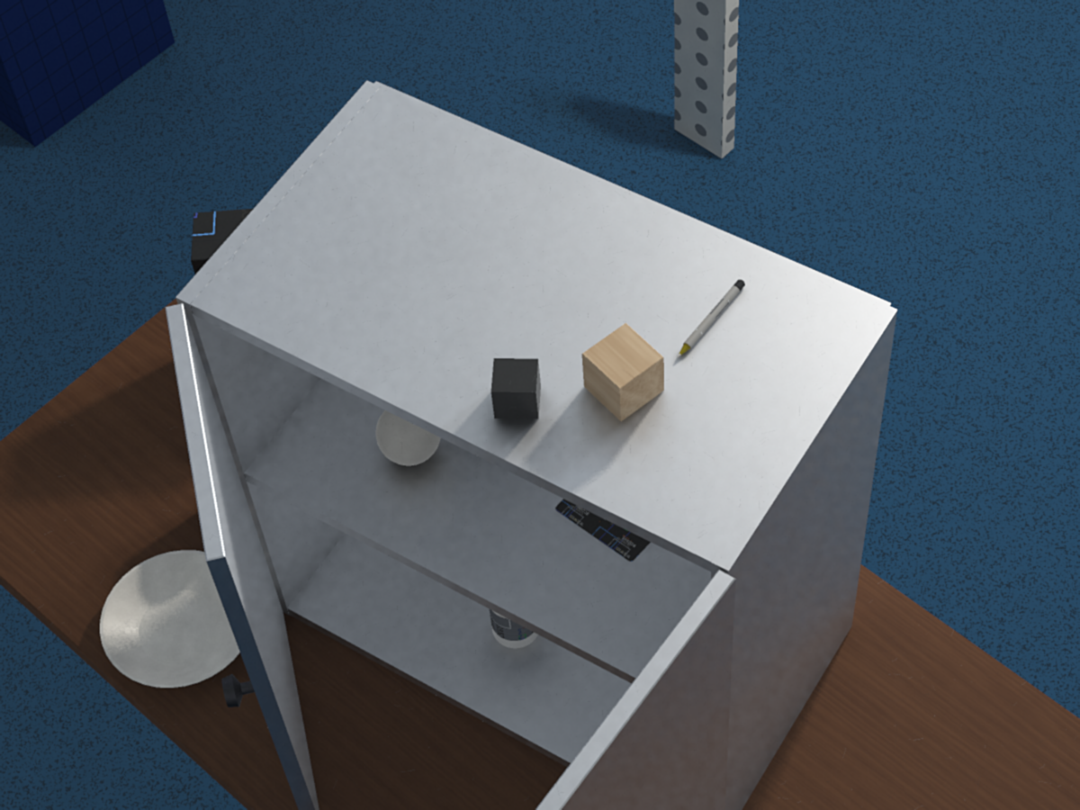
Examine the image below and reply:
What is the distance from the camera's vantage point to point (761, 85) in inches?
143.34

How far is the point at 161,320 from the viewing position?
7.374 feet

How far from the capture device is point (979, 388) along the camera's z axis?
10.654 feet

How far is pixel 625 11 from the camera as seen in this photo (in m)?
3.765

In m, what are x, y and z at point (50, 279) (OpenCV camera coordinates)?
(-0.827, -0.212, 3.479)

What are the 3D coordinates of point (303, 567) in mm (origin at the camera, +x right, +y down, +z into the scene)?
(-231, 159, 2009)

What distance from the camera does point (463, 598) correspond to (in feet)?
6.597

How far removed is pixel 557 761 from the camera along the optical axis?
6.304ft

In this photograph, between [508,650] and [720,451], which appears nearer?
[720,451]

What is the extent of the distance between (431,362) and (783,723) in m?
0.546

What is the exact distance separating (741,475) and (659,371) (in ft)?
0.322

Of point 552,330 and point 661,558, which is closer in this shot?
point 552,330

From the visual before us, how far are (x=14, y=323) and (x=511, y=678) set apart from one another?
5.719 feet

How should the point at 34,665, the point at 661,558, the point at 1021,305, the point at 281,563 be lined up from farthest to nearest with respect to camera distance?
the point at 1021,305
the point at 34,665
the point at 281,563
the point at 661,558

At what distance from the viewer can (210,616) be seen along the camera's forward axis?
6.654ft

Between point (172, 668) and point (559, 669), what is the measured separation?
1.236ft

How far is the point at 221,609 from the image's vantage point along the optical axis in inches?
80.00
